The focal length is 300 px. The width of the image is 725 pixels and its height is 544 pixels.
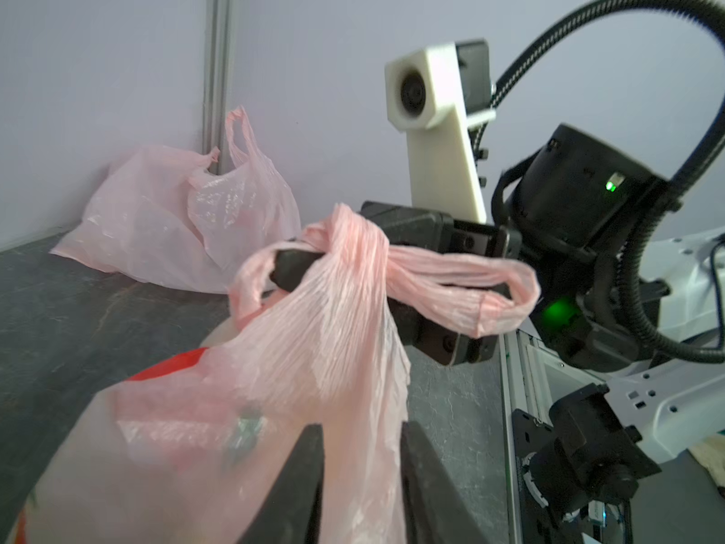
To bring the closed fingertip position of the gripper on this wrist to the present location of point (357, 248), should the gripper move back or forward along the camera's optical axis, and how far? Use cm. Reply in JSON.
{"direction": "forward", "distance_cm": 2.5}

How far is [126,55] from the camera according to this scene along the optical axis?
1.515 feet

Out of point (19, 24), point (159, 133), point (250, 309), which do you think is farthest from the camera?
point (159, 133)

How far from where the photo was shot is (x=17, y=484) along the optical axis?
0.789ft

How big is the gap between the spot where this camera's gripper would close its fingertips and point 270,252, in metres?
0.072

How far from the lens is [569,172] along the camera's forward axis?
0.590ft

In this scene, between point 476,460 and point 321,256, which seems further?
point 476,460

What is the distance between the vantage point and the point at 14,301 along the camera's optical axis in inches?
13.66

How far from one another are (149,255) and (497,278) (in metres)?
0.435

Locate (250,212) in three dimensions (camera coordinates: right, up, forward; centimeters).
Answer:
(-20.1, 9.9, 54.1)

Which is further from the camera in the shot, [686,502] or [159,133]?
[159,133]

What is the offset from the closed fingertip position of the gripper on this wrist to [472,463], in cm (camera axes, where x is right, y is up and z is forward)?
(14.2, -18.0, 30.0)

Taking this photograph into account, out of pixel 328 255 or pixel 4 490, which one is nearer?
pixel 328 255

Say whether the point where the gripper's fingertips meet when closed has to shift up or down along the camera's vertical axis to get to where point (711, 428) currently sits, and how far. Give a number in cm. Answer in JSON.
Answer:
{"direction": "down", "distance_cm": 7.5}

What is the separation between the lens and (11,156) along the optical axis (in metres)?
0.386

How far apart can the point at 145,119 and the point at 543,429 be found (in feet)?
2.671

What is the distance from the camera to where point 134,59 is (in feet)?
1.559

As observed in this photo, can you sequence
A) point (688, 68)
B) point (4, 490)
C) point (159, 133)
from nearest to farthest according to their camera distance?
point (4, 490) < point (688, 68) < point (159, 133)

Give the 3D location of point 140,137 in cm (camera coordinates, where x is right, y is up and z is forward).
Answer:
(-40.0, 22.7, 53.6)

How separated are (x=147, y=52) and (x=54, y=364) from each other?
46.5cm

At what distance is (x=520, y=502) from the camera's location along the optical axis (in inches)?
14.64

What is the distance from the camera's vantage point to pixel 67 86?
1.350 ft

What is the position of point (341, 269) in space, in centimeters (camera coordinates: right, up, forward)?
(-0.8, 0.1, 11.7)

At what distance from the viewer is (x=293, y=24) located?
0.552 m

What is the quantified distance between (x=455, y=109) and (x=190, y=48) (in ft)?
2.083

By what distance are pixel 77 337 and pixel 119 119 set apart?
0.348 m

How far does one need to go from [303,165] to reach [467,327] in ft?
2.007
